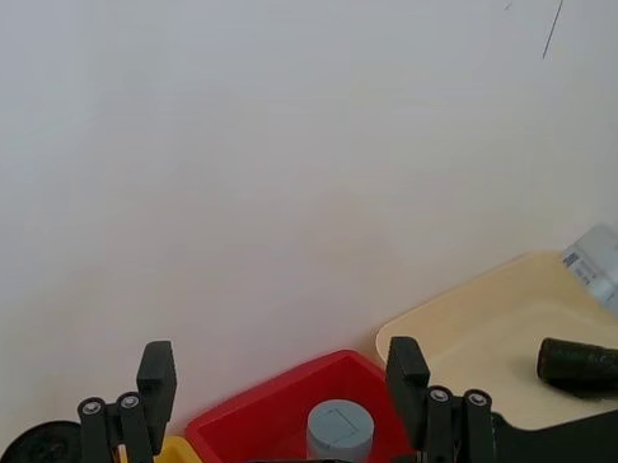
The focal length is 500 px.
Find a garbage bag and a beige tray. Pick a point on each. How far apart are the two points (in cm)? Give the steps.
Garbage bag: at (599, 369), depth ≈ 47.4 cm
Beige tray: at (472, 319), depth ≈ 56.1 cm
Offset across the image ≈ 9.8 cm
Depth offset = 56.1 - 47.4 = 8.7 cm
Straight-line distance = √(offset across the image² + depth offset²) = √(9.8² + 8.7²) = 13.1 cm
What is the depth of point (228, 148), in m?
0.331
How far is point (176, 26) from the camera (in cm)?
28.1
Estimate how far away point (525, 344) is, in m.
0.560
